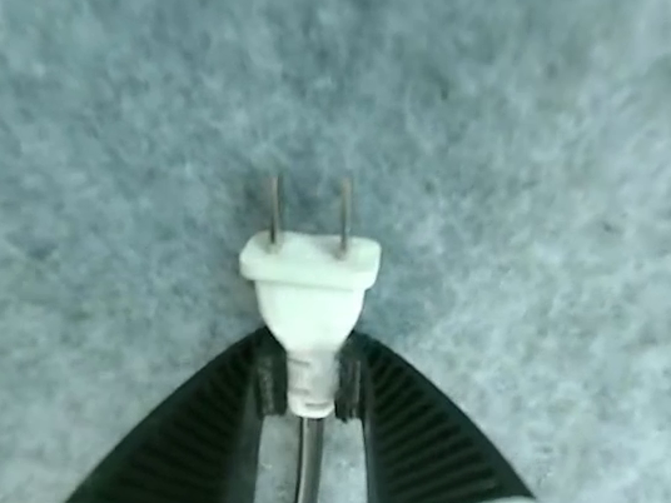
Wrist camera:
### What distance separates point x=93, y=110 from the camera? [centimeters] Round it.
Looks like 8cm.

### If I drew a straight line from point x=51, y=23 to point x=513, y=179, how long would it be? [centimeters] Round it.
It comes to 7cm.

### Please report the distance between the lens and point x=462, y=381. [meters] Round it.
Close to 0.11m.

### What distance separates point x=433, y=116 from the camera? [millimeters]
82mm, roughly.

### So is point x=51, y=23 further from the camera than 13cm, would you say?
no

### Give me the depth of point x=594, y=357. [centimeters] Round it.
Looks like 10cm.

